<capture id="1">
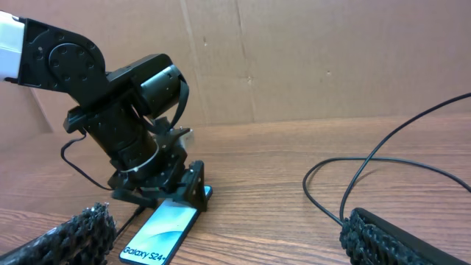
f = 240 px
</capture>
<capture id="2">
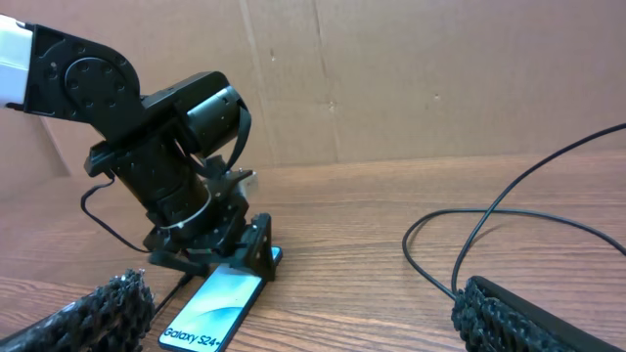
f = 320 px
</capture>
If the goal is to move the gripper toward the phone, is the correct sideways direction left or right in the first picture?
left
